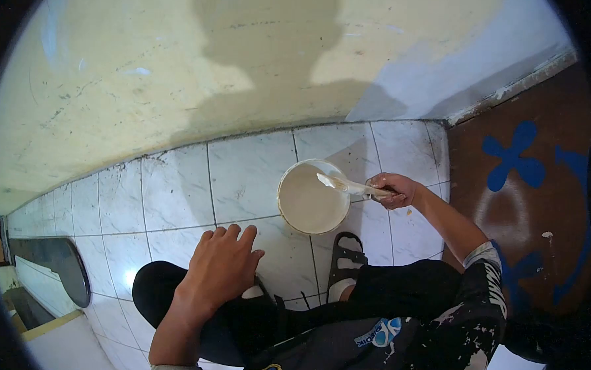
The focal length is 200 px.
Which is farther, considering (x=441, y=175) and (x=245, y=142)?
(x=441, y=175)

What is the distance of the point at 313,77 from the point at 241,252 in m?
0.366

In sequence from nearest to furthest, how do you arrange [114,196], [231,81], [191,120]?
[231,81], [191,120], [114,196]

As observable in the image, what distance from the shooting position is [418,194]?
1.275 feet

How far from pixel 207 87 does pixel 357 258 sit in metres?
0.637

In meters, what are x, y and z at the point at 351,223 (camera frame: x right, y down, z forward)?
(0.189, 0.129, 0.660)

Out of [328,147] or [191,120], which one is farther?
[328,147]

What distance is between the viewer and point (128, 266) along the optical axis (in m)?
0.563

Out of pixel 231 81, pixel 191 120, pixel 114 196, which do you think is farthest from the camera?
pixel 114 196

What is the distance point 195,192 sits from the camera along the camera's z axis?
0.633 m

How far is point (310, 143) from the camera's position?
2.252ft

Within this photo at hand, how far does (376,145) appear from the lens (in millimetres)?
709

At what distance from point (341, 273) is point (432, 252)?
436 mm

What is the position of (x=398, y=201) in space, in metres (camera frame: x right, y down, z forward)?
(0.219, 0.036, 0.393)

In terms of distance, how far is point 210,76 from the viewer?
1.062 ft

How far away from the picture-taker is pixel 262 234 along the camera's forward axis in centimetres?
63.6

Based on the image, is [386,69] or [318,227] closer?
[386,69]

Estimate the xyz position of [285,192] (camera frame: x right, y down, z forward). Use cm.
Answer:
(-3.0, 2.3, 63.8)

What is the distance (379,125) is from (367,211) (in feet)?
1.125

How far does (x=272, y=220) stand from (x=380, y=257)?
42.2cm

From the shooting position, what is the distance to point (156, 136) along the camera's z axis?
0.512 m

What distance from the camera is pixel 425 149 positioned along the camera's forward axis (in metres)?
0.738

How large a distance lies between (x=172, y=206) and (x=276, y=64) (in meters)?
0.582
